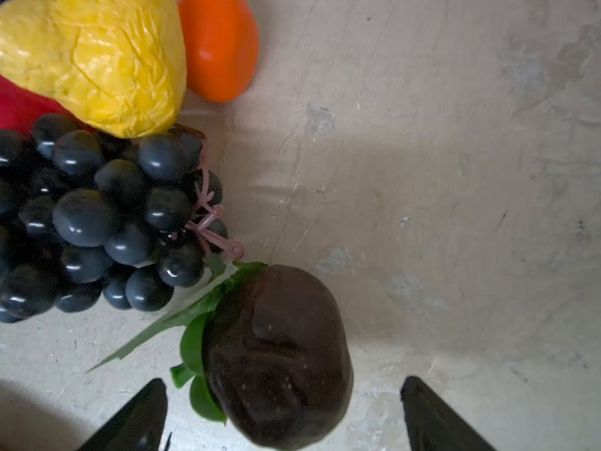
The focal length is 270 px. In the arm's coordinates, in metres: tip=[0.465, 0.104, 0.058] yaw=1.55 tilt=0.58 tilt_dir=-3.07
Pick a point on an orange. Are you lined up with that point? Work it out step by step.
Orange: pixel (220, 31)
Where the gripper would land: (283, 395)
Gap right in the picture ≈ -0.028 m
Gap up in the picture ≈ 0.134 m
Picture right, in the arm's axes = (cos(yaw), sin(yaw)) = (cos(1.55), sin(1.55)) = (0.021, 1.000)
Picture up, in the arm's axes = (-sin(yaw), cos(yaw)) = (-1.000, 0.021)
Move = gap right × picture right + gap up × picture up = -0.028 × (0.021, 1.000) + 0.134 × (-1.000, 0.021) = (-0.135, -0.025) m
Goal = tip + move = (0.465, 0.104) + (-0.135, -0.025) = (0.330, 0.079) m
Distance to move = √((-0.135)² + (-0.025)²) = 0.137 m
Lined up (within 0.02 m)? 0.137 ≥ 0.02, so no
